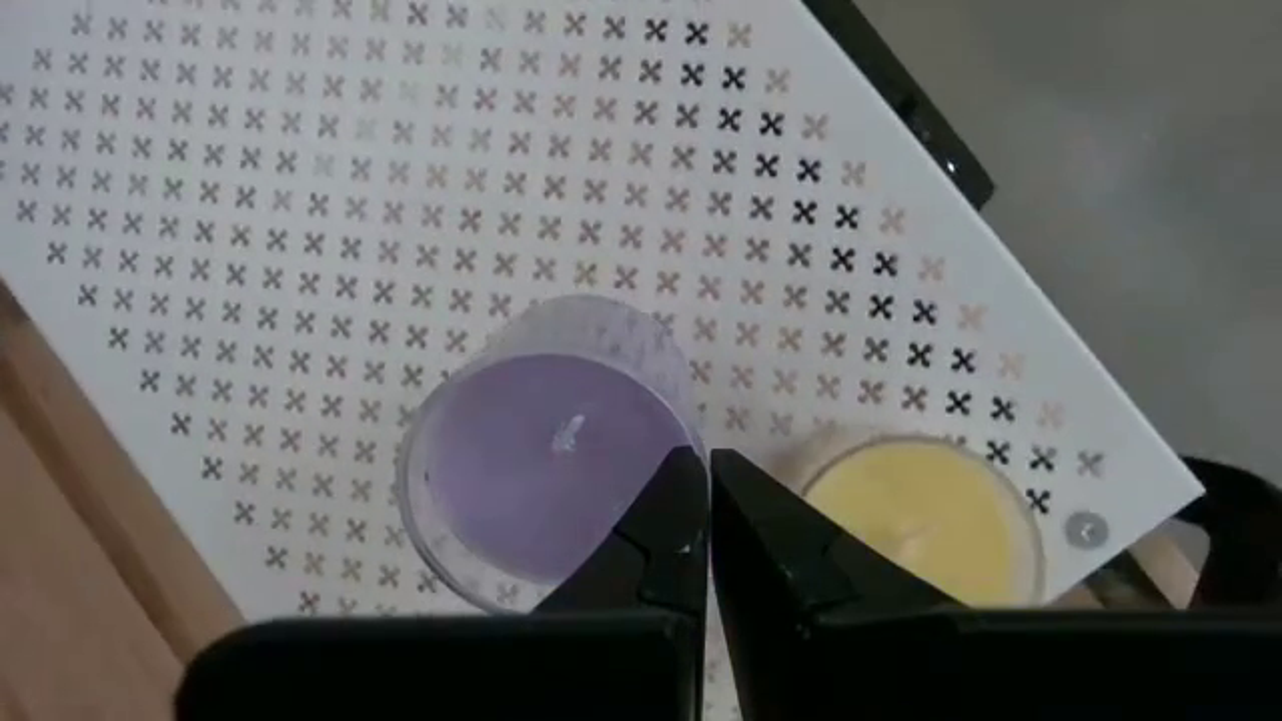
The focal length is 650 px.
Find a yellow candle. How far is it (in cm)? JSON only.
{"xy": [926, 525], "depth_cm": 12.8}
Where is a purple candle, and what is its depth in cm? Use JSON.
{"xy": [551, 471], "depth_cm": 11.1}
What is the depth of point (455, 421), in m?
0.112
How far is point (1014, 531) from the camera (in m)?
0.128
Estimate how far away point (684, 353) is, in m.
0.170
